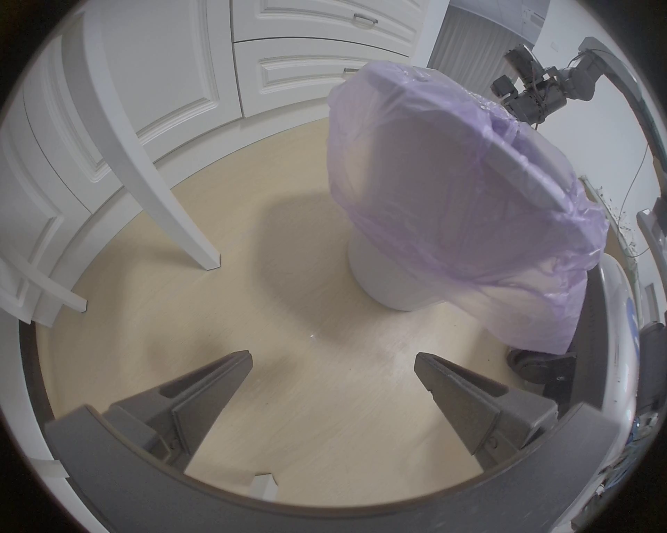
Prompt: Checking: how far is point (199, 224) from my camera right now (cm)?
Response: 28.4 cm.

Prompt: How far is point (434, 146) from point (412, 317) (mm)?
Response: 238 mm.

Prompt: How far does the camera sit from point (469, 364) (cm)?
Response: 22.9 cm.

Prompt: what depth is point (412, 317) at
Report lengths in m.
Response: 0.255 m.

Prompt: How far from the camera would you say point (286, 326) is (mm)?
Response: 231 mm.

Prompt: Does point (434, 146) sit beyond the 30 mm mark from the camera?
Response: Yes.

